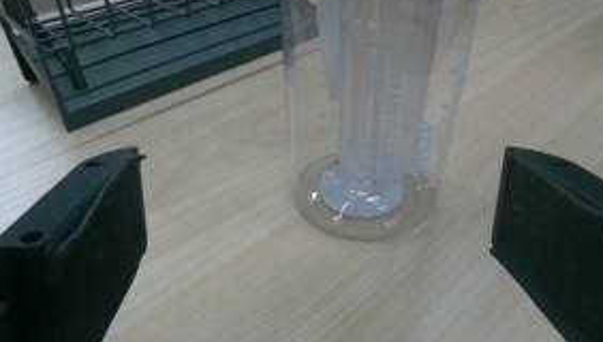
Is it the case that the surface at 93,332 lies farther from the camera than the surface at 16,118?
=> No.
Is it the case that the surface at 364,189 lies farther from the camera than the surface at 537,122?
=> No.
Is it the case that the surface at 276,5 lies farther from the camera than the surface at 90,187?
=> Yes.
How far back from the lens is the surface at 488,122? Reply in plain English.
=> It's about 0.280m away.
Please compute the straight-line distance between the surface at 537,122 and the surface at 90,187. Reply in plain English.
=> Roughly 0.269m in a straight line.
